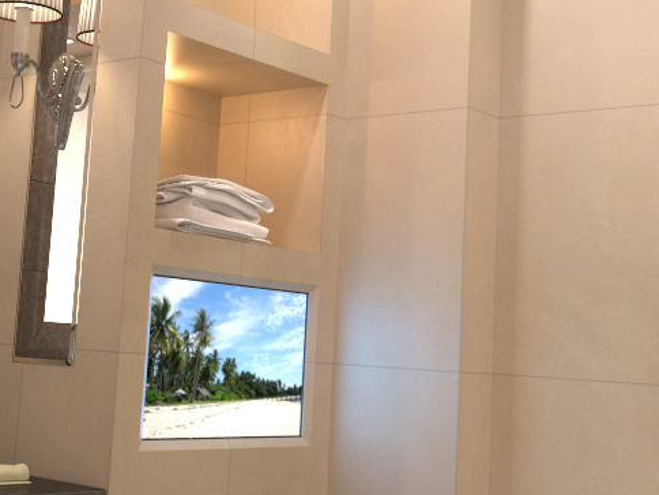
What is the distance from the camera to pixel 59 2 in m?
2.62

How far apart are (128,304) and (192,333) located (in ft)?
0.76

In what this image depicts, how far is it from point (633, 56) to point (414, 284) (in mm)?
752

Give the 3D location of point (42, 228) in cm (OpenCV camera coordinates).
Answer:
(-66, -4, 272)

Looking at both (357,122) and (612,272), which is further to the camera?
(357,122)

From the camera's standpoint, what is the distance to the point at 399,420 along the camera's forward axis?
3013 millimetres

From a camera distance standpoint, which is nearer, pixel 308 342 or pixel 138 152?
pixel 138 152

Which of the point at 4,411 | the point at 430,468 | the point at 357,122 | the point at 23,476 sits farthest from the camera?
the point at 357,122

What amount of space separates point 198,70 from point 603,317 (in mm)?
1153

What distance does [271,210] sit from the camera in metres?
3.00

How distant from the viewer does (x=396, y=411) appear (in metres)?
3.02

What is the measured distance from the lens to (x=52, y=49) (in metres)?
2.77

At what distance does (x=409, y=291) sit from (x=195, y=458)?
0.69 metres

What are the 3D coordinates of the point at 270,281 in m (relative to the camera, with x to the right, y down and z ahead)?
(-0.15, 0.08, 2.95)

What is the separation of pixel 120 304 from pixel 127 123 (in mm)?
394

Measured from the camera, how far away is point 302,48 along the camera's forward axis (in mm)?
3063

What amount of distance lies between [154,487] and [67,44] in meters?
1.02

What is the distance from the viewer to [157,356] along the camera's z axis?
2661 millimetres

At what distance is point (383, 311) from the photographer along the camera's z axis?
10.1 ft

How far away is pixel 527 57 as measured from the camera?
307 centimetres

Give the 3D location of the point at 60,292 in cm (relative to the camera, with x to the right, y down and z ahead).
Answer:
(-60, 10, 267)

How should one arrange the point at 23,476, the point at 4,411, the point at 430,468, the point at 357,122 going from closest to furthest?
the point at 23,476, the point at 4,411, the point at 430,468, the point at 357,122

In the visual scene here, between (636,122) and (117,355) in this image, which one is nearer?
(117,355)
